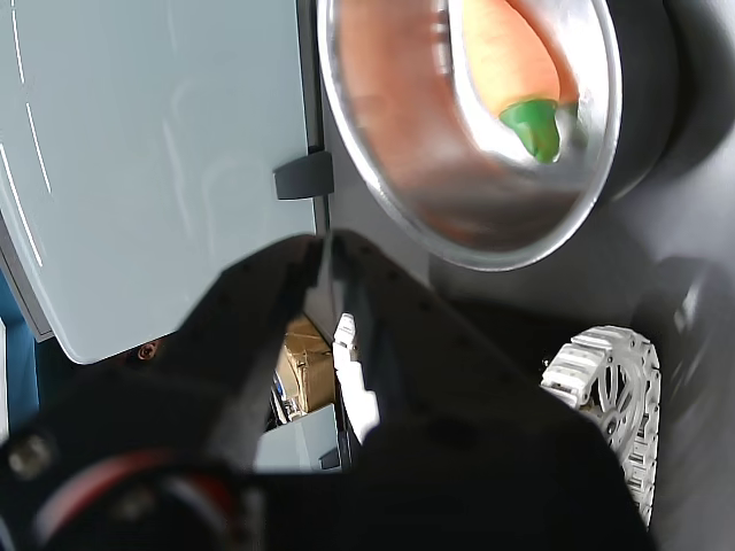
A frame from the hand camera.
viewer distance to pixel (137, 225): 50.8cm
depth reading for pixel (156, 207): 51.1cm
pixel (48, 356) range from camera: 326.4cm
pixel (270, 172) observed depth: 56.5cm
range pixel (272, 36) to pixel (636, 387): 48.0cm
depth to pixel (272, 36): 48.1cm
pixel (308, 26) distance from viewpoint: 47.4cm
